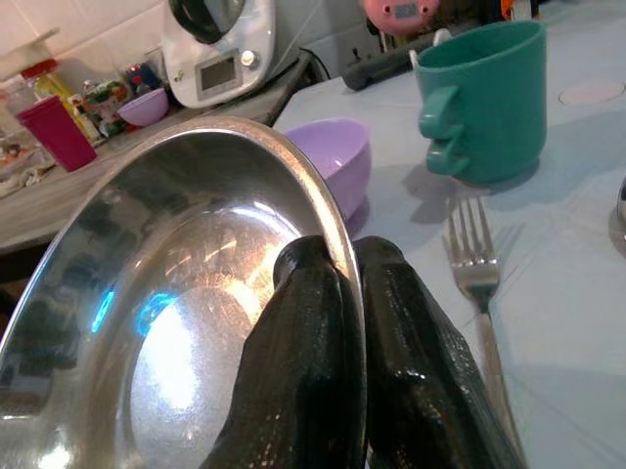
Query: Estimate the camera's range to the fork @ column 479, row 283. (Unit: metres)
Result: Depth: 0.208 metres.
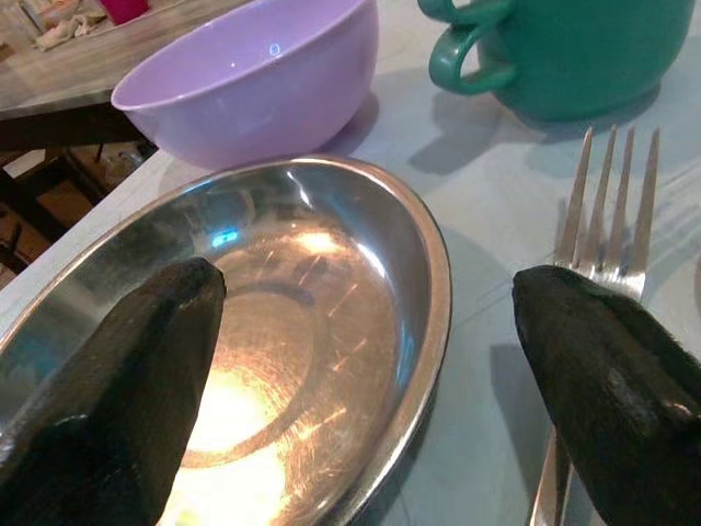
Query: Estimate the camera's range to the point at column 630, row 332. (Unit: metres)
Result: Depth: 0.067 metres.
